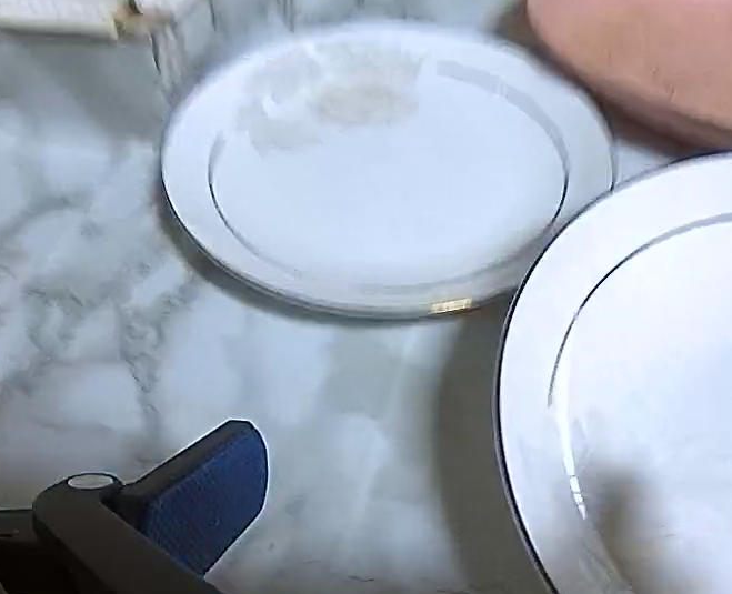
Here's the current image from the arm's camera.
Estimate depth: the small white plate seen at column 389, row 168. 30 cm
